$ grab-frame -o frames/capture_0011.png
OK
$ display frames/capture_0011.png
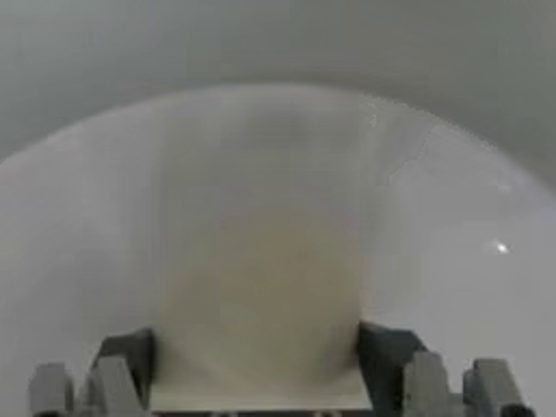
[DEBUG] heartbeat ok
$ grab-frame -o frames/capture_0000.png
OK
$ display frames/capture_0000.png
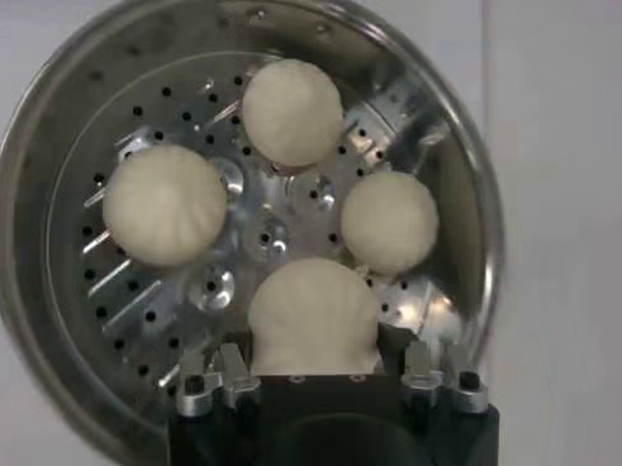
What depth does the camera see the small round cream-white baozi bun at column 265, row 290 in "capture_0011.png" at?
around 23.6cm
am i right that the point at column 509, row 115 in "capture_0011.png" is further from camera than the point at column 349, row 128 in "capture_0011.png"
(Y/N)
Y
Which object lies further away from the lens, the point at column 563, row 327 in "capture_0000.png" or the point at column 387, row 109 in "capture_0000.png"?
the point at column 563, row 327 in "capture_0000.png"
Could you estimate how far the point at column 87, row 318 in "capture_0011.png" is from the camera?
around 22.9cm
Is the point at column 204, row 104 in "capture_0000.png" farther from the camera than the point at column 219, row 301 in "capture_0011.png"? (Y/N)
Y
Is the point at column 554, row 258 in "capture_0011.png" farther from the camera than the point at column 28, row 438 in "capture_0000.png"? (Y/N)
N
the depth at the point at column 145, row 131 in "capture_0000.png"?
around 28.8cm
